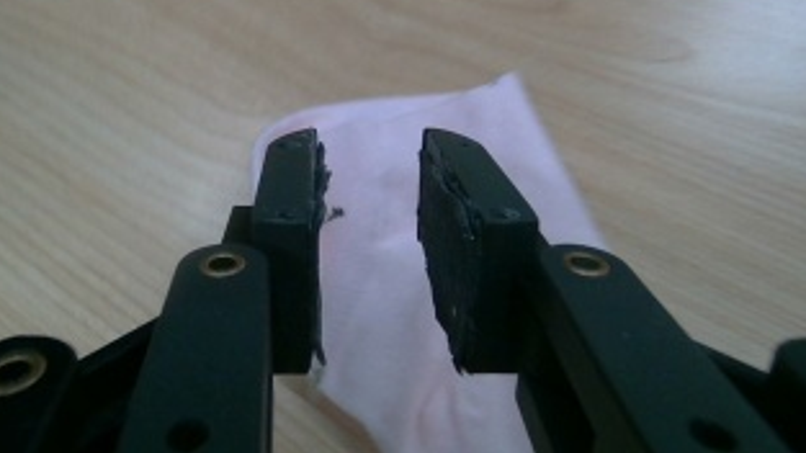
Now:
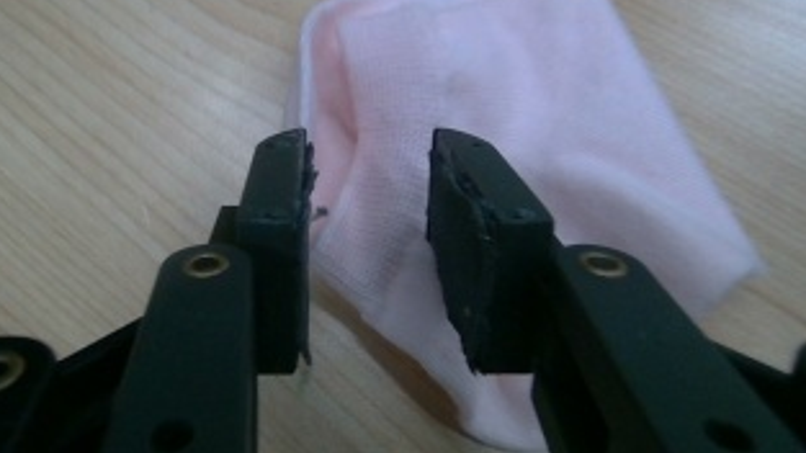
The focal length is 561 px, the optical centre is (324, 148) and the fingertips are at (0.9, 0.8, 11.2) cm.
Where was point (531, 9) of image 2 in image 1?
[463, 114]
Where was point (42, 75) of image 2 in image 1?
[39, 215]
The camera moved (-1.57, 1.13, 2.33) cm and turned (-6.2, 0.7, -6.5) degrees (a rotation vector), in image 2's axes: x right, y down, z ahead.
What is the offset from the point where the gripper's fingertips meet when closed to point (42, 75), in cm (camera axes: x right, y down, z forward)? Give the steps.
In image 1: (39, 215)
Lens distortion: small
Corrected for the turn = (39, 215) rotated by (6.2, -0.7, 6.5) degrees = (29, 121)
Parallax in y = 121 − 75 = 46 px
Pixels from centre = 121 − 148 = -27 px
Depth = (focal length × move down − pixels from centre × move ahead) / parallax = (561 × 1.13 − (-27) × 2.33) / 46 = (633.93 − (-62.91)) / 46 = 696.84 / 46 = 15.1 cm
Right of the camera = (x − centre x) × depth / focal length = (42 − 324) × 15.1 / 561 = -7.6 cm
Down from the camera = (y − centre y) × depth / focal length = (75 − 148) × 15.1 / 561 = -2.0 cm
From the fingertips = (right, down, depth) − fingertips = (-7.6, -2.0, 15.1) − (0.9, 0.8, 11.2) = (-8.5, -2.8, 3.9) cm
Would closing now pinch that exact spot? no
